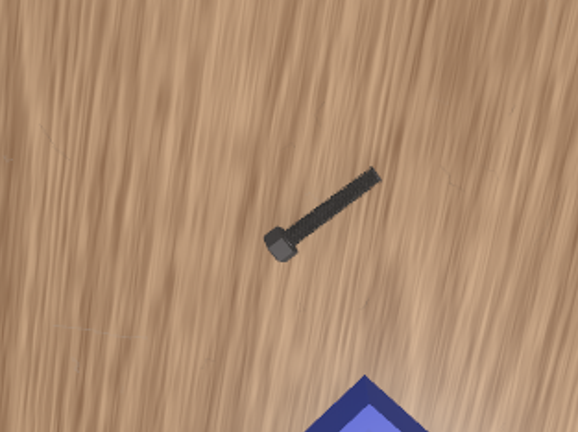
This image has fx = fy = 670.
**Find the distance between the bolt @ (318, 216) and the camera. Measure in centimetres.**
The bolt @ (318, 216) sits about 20.1 cm away.

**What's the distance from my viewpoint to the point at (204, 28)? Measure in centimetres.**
19.2 cm or so.

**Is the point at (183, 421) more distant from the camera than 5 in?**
yes

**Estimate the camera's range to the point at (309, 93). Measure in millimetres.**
About 197 mm.

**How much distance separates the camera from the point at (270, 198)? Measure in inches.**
8.2 in.

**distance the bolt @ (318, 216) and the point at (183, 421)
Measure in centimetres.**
I get 8.3 cm.

